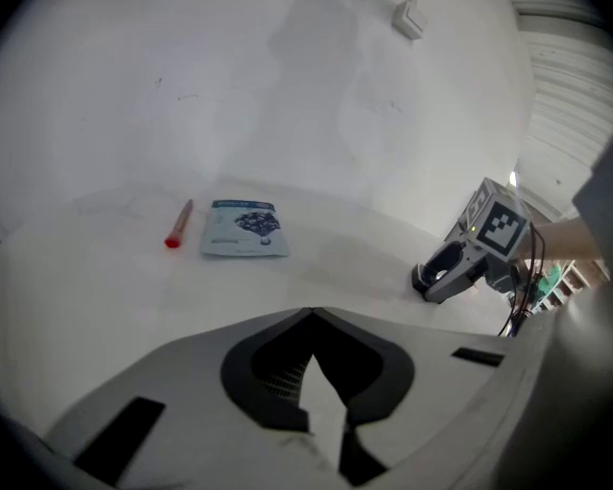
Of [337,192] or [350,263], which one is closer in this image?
[350,263]

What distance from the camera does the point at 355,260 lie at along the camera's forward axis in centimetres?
26.1

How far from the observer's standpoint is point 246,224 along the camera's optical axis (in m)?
0.24

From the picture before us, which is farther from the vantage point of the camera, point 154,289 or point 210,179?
point 210,179

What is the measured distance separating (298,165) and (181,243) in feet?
1.05

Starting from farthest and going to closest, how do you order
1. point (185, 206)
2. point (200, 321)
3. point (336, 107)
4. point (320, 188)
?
1. point (320, 188)
2. point (336, 107)
3. point (185, 206)
4. point (200, 321)

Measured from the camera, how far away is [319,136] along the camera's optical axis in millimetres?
347

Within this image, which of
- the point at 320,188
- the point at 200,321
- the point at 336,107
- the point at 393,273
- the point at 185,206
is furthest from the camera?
the point at 320,188

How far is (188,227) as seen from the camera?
19.5cm

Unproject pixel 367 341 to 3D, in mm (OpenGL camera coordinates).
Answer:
(27, -44, -65)

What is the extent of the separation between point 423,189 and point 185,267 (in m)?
0.76

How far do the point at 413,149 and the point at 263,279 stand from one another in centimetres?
59.4

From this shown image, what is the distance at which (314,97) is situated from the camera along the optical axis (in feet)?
0.93

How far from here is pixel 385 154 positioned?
422 millimetres

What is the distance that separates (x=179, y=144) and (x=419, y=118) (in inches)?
26.48

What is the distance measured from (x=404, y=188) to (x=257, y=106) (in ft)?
1.78

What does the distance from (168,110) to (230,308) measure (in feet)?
1.31

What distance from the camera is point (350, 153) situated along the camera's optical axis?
1.304 feet

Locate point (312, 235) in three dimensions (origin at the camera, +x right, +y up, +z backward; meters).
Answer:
(0.010, 0.017, -0.280)

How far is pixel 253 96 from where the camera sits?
0.25 m

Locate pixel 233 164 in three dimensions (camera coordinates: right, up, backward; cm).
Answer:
(-16.7, 18.5, -32.0)

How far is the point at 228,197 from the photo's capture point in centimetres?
28.7

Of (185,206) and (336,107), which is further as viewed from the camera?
(336,107)
